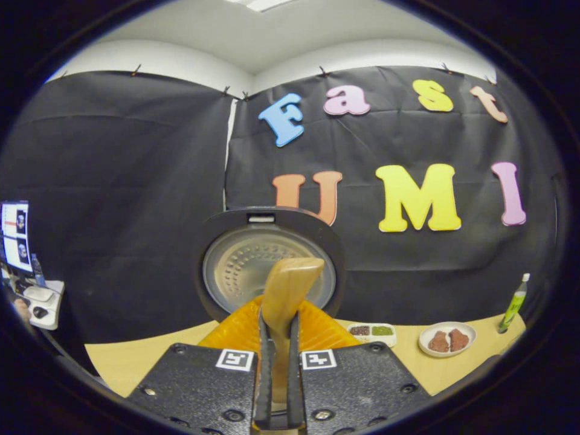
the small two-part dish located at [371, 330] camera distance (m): 0.468
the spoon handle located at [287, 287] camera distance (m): 0.105
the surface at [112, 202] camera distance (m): 0.629
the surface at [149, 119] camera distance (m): 0.782
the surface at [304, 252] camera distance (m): 0.235
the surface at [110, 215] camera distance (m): 0.615
